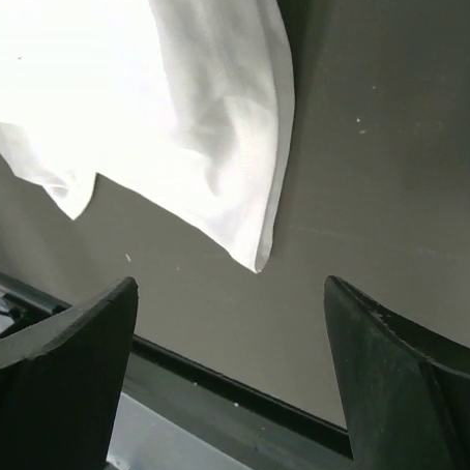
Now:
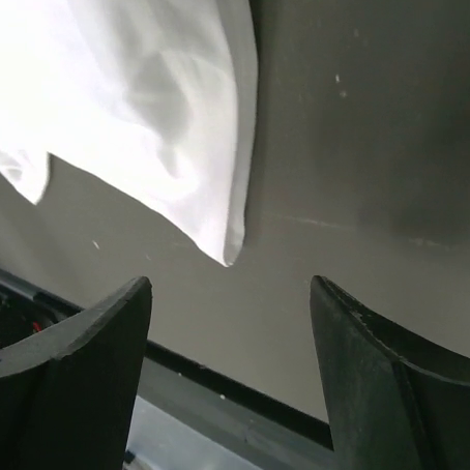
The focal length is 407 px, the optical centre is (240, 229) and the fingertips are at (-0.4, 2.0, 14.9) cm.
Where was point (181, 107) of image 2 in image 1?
[231, 138]
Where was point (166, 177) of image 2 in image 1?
[208, 195]
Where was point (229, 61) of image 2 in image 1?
[275, 105]
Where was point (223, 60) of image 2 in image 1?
[270, 104]
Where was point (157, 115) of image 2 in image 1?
[211, 144]
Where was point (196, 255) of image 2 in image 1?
[226, 265]
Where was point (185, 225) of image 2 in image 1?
[220, 238]
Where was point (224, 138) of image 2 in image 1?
[264, 164]
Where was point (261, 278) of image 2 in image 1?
[283, 286]
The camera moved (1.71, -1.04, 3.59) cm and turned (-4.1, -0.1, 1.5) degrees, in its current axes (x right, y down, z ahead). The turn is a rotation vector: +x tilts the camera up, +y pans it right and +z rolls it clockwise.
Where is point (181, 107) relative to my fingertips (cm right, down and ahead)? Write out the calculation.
Match in image 1: (231, 138)
Lens distortion: small
Corrected for the turn = (231, 138) rotated by (4.1, 0.1, -1.5) degrees = (229, 107)
Disparity in x = 229 - 181 = 48 px
Pixels from centre = 229 - 240 = -11 px
Depth = (focal length * move right - pixels from centre * move ahead) / disparity = (407 * 1.71 - (-11) * 3.59) / 48 = (695.97 - (-39.49)) / 48 = 735.46 / 48 = 15.3 cm
Right of the camera = (x - centre x) * depth / focal length = (181 - 240) * 15.3 / 407 = -2.2 cm
Down from the camera = (y - centre y) * depth / focal length = (107 - 229) * 15.3 / 407 = -4.6 cm
Offset = (right, down, depth) - fingertips = (-2.2, -4.6, 15.3) - (-0.4, 2.0, 14.9) = (-1.8, -6.6, 0.4) cm
Between the fingers? no
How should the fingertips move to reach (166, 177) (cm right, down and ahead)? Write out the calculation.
Match in image 1: (208, 195)
Lens distortion: small
Corrected for the turn = (208, 195) rotated by (4.1, 0.1, -1.5) degrees = (207, 166)
Disparity in x = 207 - 166 = 41 px
Pixels from centre = 207 - 240 = -33 px
Depth = (focal length * move right - pixels from centre * move ahead) / disparity = (407 * 1.71 - (-33) * 3.59) / 41 = (695.97 - (-118.47)) / 41 = 814.44 / 41 = 19.9 cm
Right of the camera = (x - centre x) * depth / focal length = (166 - 240) * 19.9 / 407 = -3.6 cm
Down from the camera = (y - centre y) * depth / focal length = (177 - 229) * 19.9 / 407 = -2.5 cm
Offset = (right, down, depth) - fingertips = (-3.6, -2.5, 19.9) - (-0.4, 2.0, 14.9) = (-3.2, -4.5, 5.0) cm
Between the fingers? no
